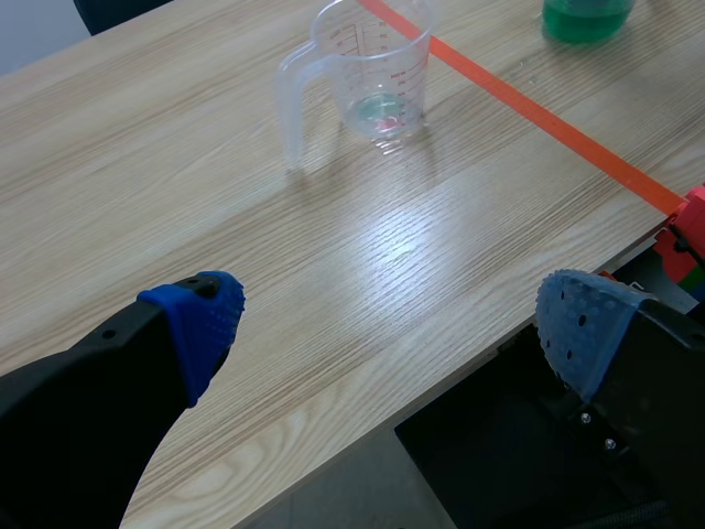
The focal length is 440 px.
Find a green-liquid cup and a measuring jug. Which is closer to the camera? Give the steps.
Green-liquid cup: at (574, 21), depth ~ 38.7 cm
Measuring jug: at (372, 66), depth ~ 30.5 cm
Depths: 30.5 < 38.7
Answer: measuring jug
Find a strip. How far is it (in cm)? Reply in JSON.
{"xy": [576, 140], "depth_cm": 34.4}
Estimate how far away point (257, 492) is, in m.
0.244
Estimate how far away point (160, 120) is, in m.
0.433
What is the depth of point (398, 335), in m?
0.281
